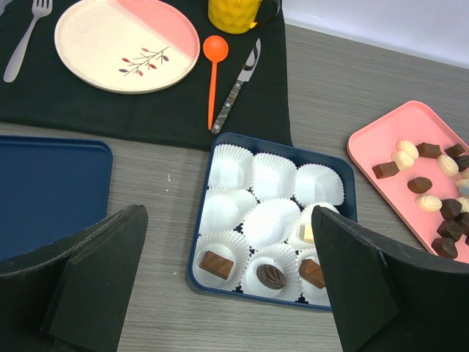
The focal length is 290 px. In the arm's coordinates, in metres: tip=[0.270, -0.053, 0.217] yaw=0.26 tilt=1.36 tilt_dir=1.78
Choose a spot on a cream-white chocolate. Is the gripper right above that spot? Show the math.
Cream-white chocolate: at (407, 147)
Spot straight below the gripper: (195, 273)
Offset right in the image ≈ 0.327 m
Offset up in the image ≈ 0.200 m
Image right, in the arm's axes = (cos(yaw), sin(yaw)) = (cos(0.26), sin(0.26)) = (0.966, 0.257)
Image up, in the arm's axes = (-sin(yaw), cos(yaw)) = (-0.257, 0.966)
Move = offset right × image right + offset up × image up = 0.327 × (0.966, 0.257) + 0.200 × (-0.257, 0.966) = (0.264, 0.277) m
Target = tip + move = (0.270, -0.053) + (0.264, 0.277) = (0.534, 0.224) m
Length of the move = √(0.264² + 0.277²) = 0.383 m
Lined up (within 0.02 m)? 0.383 ≥ 0.02, so no
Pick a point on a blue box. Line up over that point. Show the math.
Blue box: at (300, 157)
Spot straight below the gripper: (195, 273)
Offset right in the image ≈ 0.127 m
Offset up in the image ≈ 0.144 m
Image right, in the arm's axes = (cos(yaw), sin(yaw)) = (cos(0.26), sin(0.26)) = (0.966, 0.257)
Image up, in the arm's axes = (-sin(yaw), cos(yaw)) = (-0.257, 0.966)
Move = offset right × image right + offset up × image up = 0.127 × (0.966, 0.257) + 0.144 × (-0.257, 0.966) = (0.086, 0.172) m
Target = tip + move = (0.270, -0.053) + (0.086, 0.172) = (0.356, 0.119) m
Length of the move = √(0.086² + 0.172²) = 0.192 m
Lined up to begin with (within 0.02 m)? 0.192 ≥ 0.02, so no
